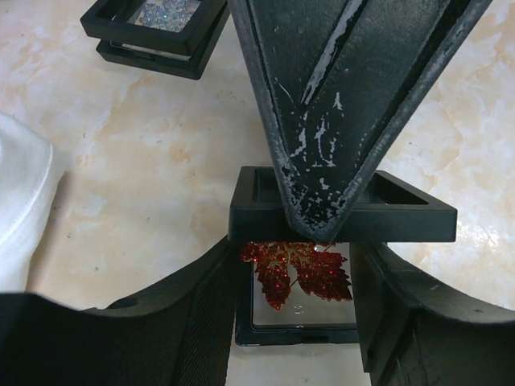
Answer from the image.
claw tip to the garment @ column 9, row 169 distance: 0.140 m
